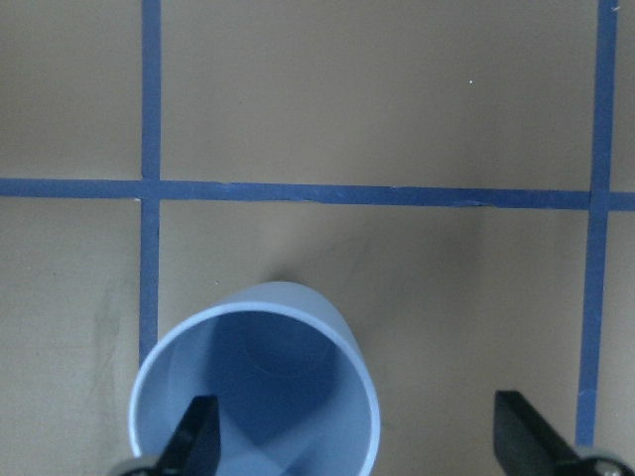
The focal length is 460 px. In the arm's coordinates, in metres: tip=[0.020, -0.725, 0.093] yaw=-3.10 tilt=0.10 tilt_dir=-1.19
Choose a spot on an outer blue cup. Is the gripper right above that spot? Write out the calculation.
Outer blue cup: pixel (256, 388)
Where the gripper would land: (354, 407)
Error right in the picture ≈ -0.047 m
Error up in the picture ≈ -0.015 m, after correcting for the viewing angle (in raw pixels, the point is above the landing spot)
Picture right, in the arm's axes = (cos(yaw), sin(yaw)) = (cos(-3.10), sin(-3.10)) = (-0.999, -0.042)
Picture up, in the arm's axes = (-sin(yaw), cos(yaw)) = (0.042, -0.999)
Move = error right × picture right + error up × picture up = -0.047 × (-0.999, -0.042) + (-0.015) × (0.042, -0.999) = (0.046, 0.017) m
New position = tip + move = (0.020, -0.725) + (0.046, 0.017) = (0.066, -0.708) m
Distance to move = √(0.046² + 0.017²) = 0.049 m
Lined up (within 0.02 m)? 0.049 ≥ 0.02, so no
